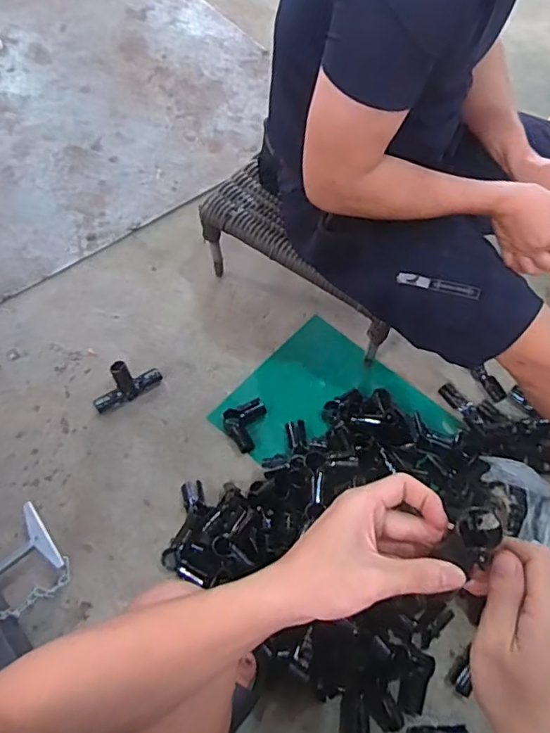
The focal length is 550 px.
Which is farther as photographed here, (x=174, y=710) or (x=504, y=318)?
(x=504, y=318)

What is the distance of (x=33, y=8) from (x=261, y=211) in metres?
1.160

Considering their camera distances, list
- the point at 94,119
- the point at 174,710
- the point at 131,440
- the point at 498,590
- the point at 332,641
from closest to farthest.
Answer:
1. the point at 498,590
2. the point at 174,710
3. the point at 332,641
4. the point at 131,440
5. the point at 94,119

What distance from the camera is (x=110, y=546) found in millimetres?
884

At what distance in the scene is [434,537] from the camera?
15.72 inches

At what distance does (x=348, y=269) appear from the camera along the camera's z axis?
835mm

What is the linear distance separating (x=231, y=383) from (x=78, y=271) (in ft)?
1.367

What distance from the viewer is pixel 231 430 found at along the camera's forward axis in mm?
977

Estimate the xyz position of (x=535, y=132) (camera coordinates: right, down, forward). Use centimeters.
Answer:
(48.0, -43.1, 100.4)

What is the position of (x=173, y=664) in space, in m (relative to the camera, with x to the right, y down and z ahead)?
(-0.070, 0.204, 0.374)

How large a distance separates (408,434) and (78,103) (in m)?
1.172

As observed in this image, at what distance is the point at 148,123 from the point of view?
1367 mm

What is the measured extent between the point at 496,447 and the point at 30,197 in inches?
43.79

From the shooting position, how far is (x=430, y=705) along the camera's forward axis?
2.597ft

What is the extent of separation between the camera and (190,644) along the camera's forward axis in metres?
0.377

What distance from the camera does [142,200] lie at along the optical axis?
1239 mm

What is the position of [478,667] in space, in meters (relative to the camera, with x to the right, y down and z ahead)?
(0.136, 0.201, 0.365)

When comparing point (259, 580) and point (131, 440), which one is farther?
point (131, 440)

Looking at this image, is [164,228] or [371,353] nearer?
[371,353]

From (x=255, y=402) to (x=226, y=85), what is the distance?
3.051 ft

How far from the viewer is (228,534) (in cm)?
86.7

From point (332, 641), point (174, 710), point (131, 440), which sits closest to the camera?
point (174, 710)

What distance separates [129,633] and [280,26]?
0.739 meters
